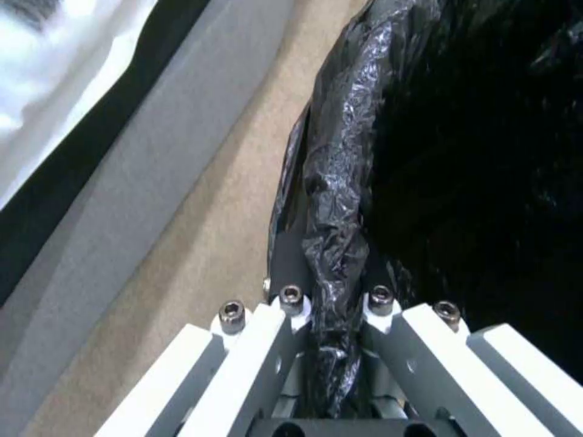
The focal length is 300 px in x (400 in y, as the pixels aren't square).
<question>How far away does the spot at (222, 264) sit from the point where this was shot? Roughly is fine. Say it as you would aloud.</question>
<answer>fifty-one centimetres</answer>
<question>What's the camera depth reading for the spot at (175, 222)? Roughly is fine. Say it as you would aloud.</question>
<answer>fifty-five centimetres</answer>
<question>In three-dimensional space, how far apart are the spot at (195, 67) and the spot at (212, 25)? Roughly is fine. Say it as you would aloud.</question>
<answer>six centimetres</answer>
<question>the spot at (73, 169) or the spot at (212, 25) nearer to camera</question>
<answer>the spot at (73, 169)</answer>
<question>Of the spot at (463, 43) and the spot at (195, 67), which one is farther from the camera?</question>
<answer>the spot at (195, 67)</answer>
